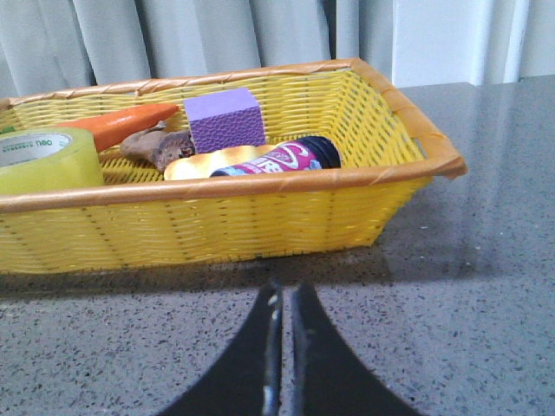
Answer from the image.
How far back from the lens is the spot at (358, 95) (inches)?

14.6

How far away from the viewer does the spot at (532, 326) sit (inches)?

7.9

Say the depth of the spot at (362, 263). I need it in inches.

10.1

